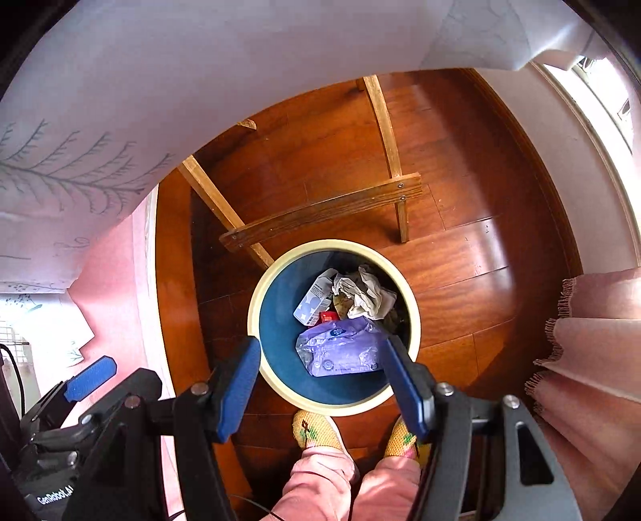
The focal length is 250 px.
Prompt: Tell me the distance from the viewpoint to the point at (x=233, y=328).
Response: approx. 64.6 centimetres

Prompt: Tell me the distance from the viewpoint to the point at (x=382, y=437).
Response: approx. 49.4 centimetres

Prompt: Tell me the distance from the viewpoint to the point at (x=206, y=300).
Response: approx. 68.5 centimetres

